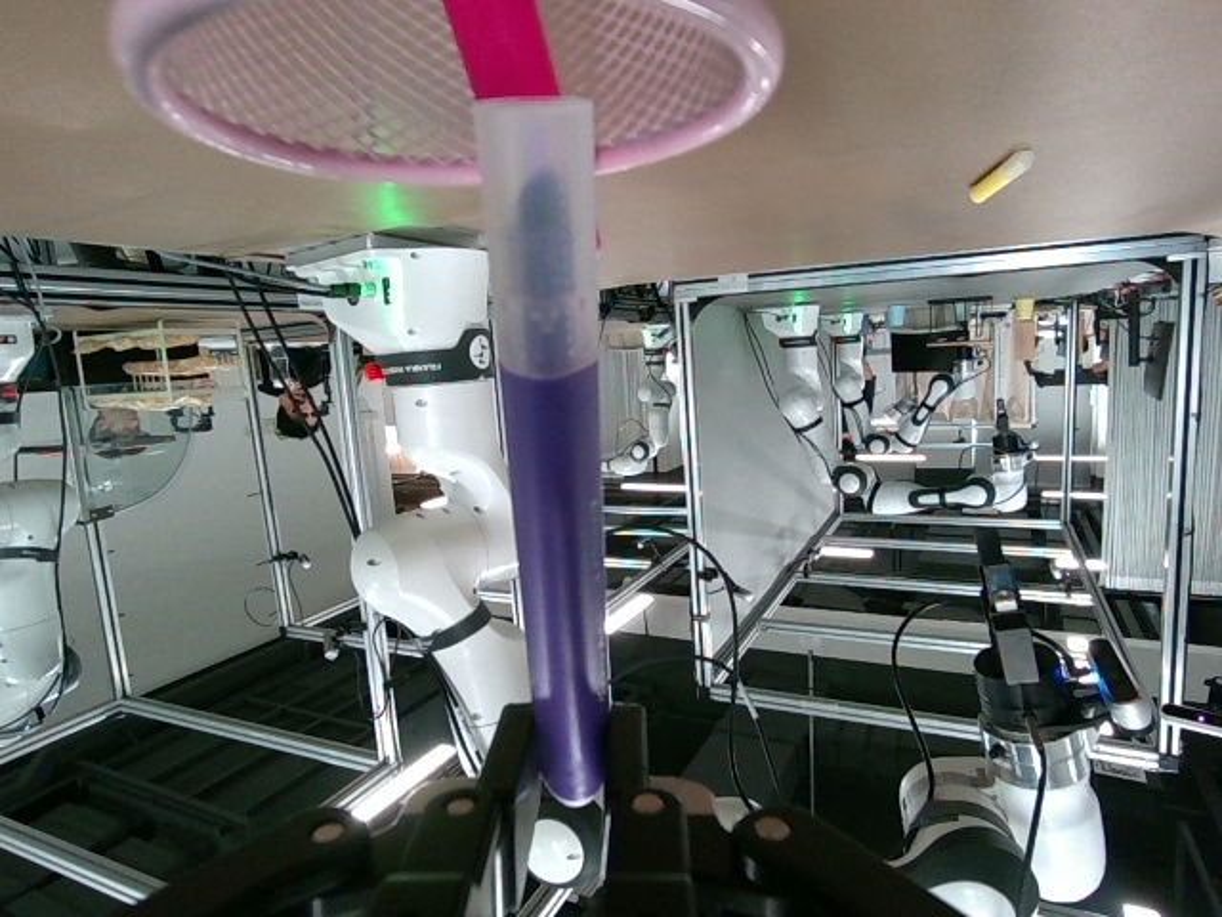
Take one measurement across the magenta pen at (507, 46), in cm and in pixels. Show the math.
Real size ≈ 1.1 cm
Opposite edges: (462, 59), (545, 36)
Size in pixels = √((545 - 462)² + (59 - 36)²) = 86 px
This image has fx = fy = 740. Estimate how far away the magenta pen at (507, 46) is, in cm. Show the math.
Depth = focal length · real size / size in pixels = 740 · 1.1 / 86 = 9.5 cm
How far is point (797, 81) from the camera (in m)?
0.376
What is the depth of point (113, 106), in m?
0.342
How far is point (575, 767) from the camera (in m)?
0.138
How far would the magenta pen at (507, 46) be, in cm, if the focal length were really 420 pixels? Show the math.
Depth = focal length · real size / size in pixels = 420 · 1.1 / 86 = 5.4 cm
